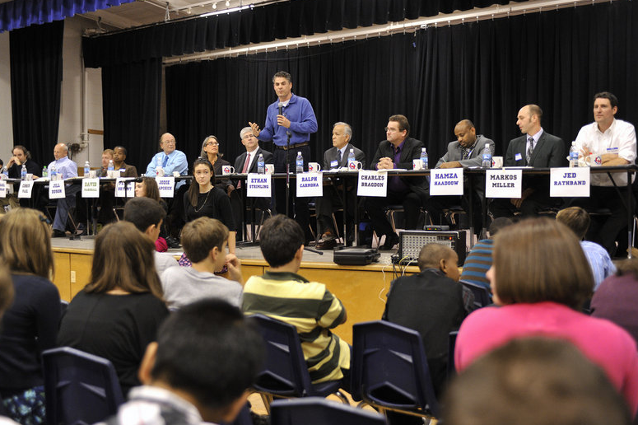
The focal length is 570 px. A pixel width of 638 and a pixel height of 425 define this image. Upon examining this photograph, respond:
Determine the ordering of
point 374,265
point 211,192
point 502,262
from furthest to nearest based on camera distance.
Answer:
point 211,192, point 374,265, point 502,262

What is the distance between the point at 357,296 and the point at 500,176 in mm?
1357

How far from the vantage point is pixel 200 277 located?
222 centimetres

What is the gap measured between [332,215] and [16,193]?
4.40 metres

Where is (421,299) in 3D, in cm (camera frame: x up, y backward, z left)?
(-32, -209, -38)

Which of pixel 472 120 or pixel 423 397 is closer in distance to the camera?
pixel 423 397

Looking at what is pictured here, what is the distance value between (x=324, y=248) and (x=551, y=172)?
1989 millimetres

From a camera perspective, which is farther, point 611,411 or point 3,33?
point 3,33

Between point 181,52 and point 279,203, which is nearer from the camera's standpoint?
point 279,203

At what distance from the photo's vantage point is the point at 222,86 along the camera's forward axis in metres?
9.75

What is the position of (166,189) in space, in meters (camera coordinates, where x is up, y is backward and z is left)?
(0.22, -5.53, 1.48)

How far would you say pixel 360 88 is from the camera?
8.67 metres

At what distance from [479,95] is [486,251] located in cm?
542

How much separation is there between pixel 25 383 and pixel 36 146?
26.6 feet

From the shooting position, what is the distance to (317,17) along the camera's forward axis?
7.28m

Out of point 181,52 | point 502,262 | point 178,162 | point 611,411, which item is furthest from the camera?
point 181,52

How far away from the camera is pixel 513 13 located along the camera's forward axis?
7.26m

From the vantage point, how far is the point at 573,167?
153 inches

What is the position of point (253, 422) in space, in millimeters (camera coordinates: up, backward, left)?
(-750, -2030, 232)

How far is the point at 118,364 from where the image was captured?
1645 millimetres

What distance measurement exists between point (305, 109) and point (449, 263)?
3.66 metres

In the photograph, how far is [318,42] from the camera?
881 cm

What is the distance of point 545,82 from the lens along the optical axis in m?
7.14
